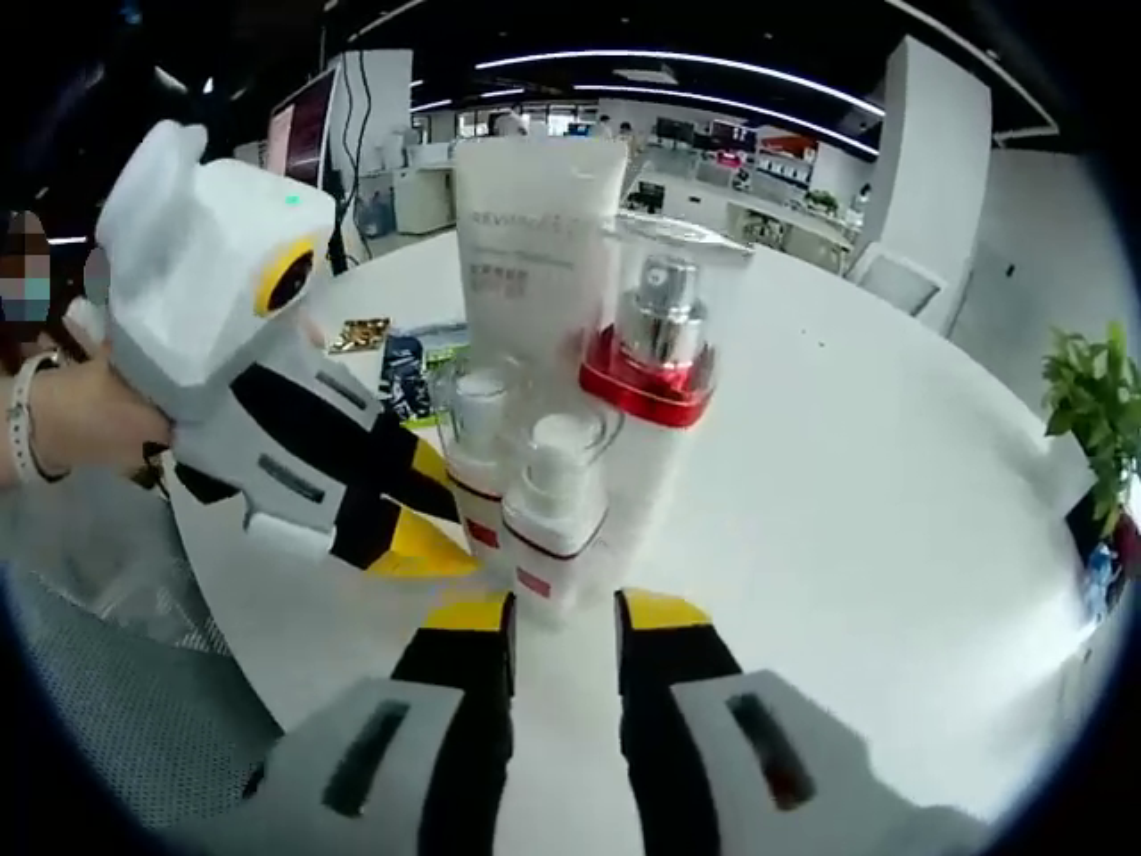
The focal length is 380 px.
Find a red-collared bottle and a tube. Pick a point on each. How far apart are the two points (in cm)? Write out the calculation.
Red-collared bottle: pixel (656, 366), depth ≈ 9.6 cm
Tube: pixel (535, 223), depth ≈ 9.7 cm
Gap in the image plane ≈ 5.4 cm
Depth gap = 9.7 - 9.6 = 0.1 cm
Distance = √(gap in the image plane² + depth gap²) = √(5.4² + 0.1²) = 5.4 cm
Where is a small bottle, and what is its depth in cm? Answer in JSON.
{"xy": [553, 509], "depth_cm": 10.4}
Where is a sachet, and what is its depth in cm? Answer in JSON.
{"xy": [407, 371], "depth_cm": 30.6}
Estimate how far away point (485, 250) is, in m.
0.108
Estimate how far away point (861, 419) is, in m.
0.298
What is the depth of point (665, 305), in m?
0.089
